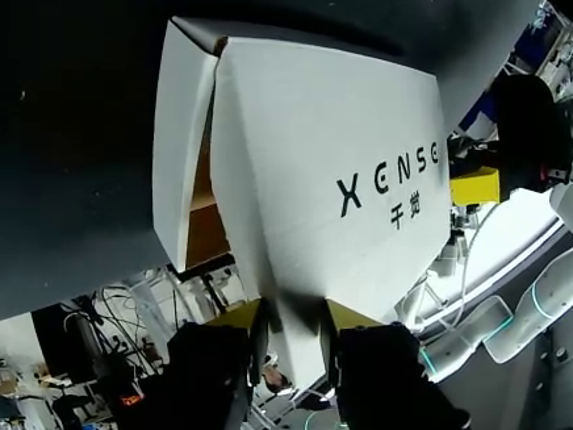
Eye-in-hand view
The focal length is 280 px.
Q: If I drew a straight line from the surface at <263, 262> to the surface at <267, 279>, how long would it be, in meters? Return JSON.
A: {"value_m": 0.008}
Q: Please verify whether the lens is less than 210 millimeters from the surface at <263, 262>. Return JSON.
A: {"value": true}
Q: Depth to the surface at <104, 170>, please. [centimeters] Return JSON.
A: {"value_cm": 12.3}
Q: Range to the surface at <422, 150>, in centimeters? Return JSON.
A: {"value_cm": 17.6}
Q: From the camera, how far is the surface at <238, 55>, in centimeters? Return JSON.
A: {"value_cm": 7.6}
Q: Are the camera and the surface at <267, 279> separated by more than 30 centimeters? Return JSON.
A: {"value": false}
